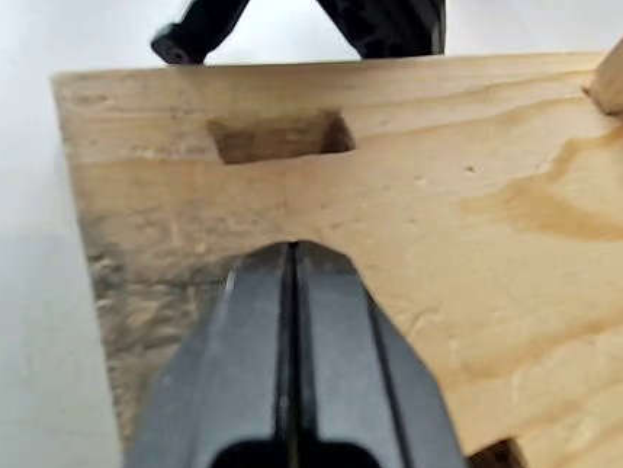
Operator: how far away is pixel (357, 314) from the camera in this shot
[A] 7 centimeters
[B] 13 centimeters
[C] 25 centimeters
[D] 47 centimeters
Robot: [A]
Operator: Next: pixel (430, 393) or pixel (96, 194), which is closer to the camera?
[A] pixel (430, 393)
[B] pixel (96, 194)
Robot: [A]
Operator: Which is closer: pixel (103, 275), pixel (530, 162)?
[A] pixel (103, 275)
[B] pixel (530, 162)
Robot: [A]
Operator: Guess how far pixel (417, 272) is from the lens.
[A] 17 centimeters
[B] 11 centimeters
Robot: [B]
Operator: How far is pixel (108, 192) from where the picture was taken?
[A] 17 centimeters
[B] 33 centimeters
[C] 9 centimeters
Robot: [C]
